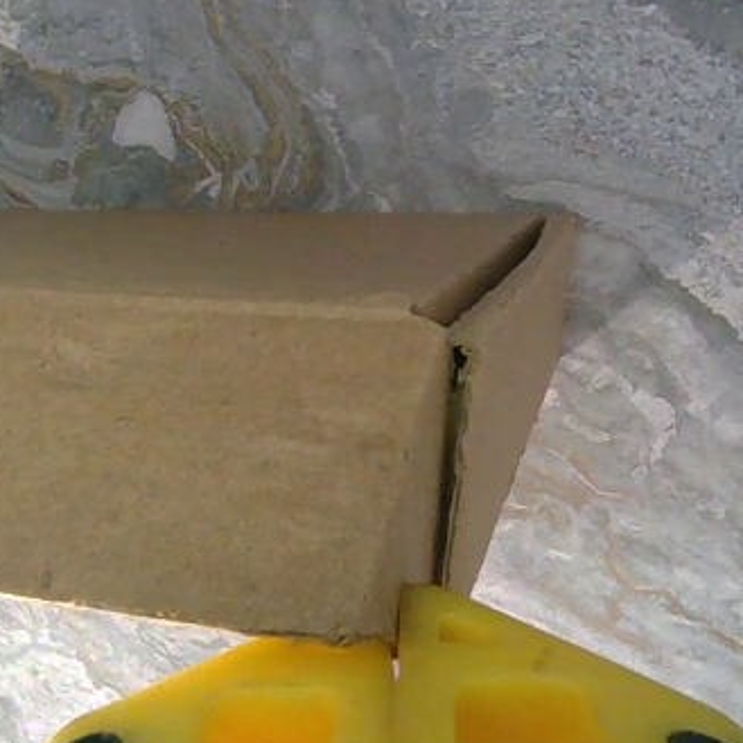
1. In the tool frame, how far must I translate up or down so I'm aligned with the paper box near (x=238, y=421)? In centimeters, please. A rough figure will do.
up: 2 centimetres
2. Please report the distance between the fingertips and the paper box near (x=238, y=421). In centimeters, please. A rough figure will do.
approx. 3 centimetres
